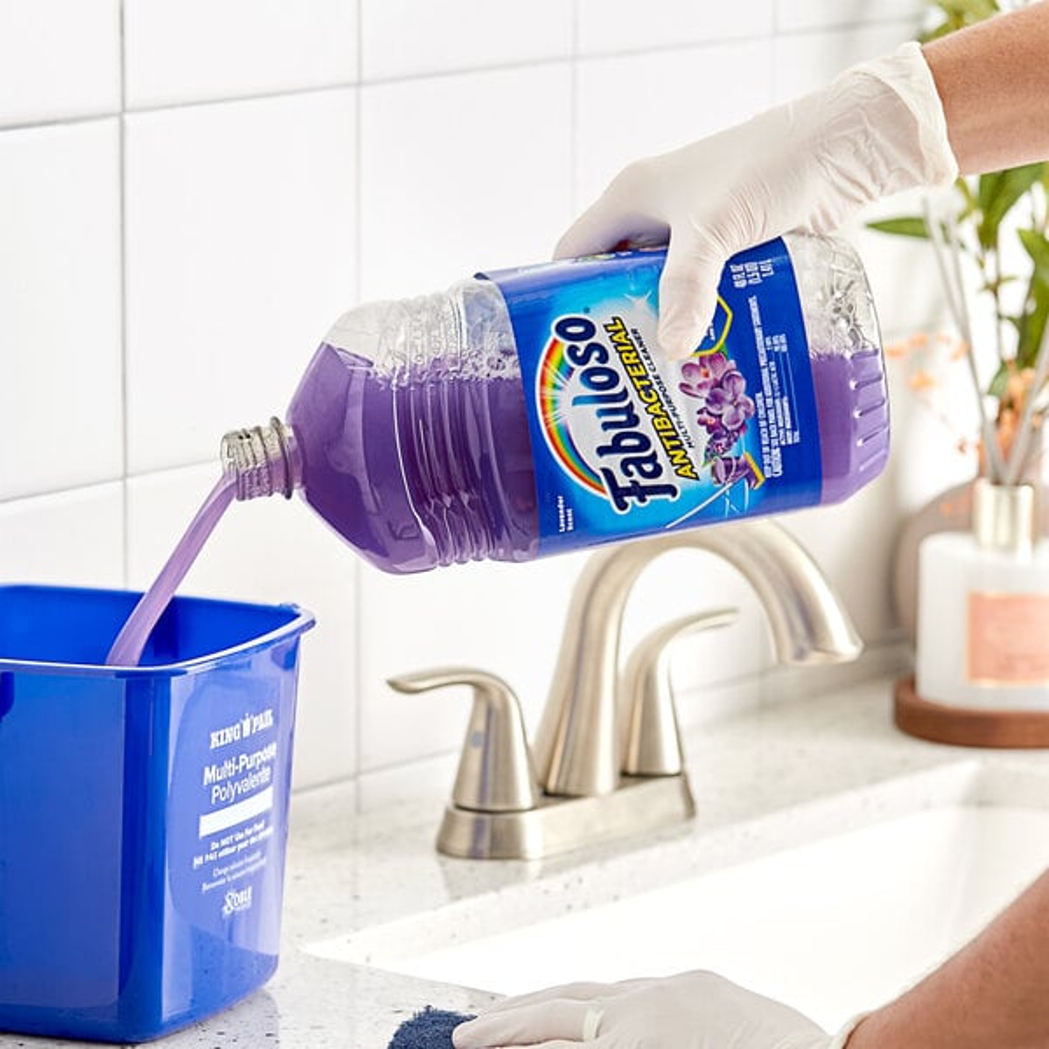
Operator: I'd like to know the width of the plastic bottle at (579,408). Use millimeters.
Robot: My estimate is 118 mm.
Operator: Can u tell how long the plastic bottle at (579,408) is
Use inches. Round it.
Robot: About 11 in, I think.
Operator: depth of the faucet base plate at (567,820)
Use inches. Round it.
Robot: Estimated at 80 in.
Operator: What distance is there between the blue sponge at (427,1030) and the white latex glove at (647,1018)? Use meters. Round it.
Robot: That's roughly 0.12 m.
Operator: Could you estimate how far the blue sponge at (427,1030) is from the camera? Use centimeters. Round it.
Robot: I'd say 172 cm.
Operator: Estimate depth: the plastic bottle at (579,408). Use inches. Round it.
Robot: Somewhere near 66 in.
